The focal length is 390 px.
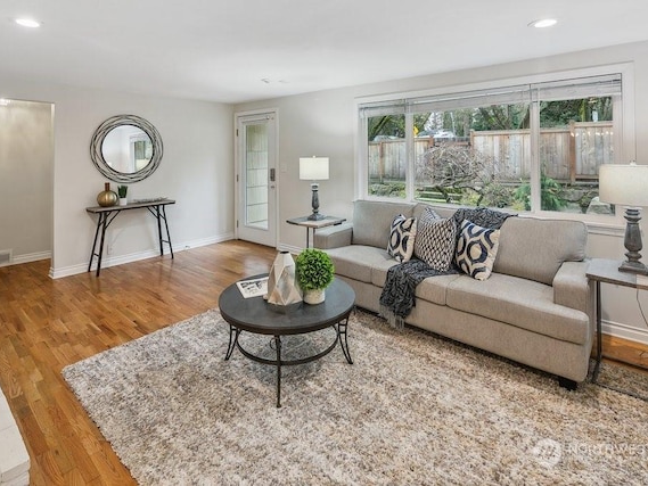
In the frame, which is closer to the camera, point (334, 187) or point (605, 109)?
point (605, 109)

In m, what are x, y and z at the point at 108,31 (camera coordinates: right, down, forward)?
(-1.46, -1.44, 2.56)

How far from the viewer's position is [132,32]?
259 cm

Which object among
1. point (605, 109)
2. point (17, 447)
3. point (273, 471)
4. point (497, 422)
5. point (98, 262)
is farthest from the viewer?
point (98, 262)

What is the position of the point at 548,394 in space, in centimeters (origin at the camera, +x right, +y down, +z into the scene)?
(129, 87, 229)

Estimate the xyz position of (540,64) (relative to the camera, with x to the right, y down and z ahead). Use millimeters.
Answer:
(1806, -1497, 3313)

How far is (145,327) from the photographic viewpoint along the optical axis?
10.3 ft

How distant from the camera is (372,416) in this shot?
2.06 m

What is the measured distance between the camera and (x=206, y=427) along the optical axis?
1.95 metres

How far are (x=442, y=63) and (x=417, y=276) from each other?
77.5 inches

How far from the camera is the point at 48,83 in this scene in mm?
4137

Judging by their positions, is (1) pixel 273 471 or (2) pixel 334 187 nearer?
(1) pixel 273 471

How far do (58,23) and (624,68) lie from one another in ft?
12.9

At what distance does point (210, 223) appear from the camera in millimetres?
6141

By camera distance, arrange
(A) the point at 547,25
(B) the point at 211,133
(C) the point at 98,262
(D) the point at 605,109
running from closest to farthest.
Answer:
(A) the point at 547,25 → (D) the point at 605,109 → (C) the point at 98,262 → (B) the point at 211,133

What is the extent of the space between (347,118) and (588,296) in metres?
3.20

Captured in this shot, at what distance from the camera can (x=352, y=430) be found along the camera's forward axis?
1.94 m

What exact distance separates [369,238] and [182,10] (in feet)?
8.20

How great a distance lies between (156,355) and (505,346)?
2.34 m

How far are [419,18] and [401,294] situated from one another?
1.88 m

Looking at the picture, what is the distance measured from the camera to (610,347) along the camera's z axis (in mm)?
2913

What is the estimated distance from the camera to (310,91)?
16.3 feet

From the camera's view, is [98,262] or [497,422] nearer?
[497,422]
